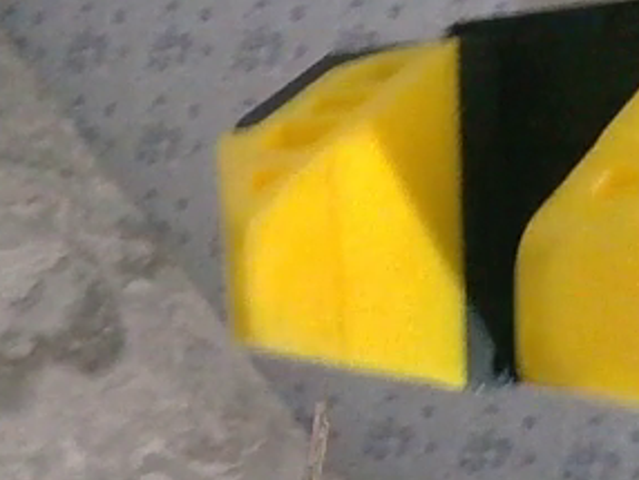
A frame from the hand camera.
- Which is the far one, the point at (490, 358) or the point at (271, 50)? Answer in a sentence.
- The point at (271, 50) is further.
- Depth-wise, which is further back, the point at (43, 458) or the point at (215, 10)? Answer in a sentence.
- That would be the point at (215, 10).
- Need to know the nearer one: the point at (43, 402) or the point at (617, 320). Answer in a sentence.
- The point at (617, 320) is closer to the camera.
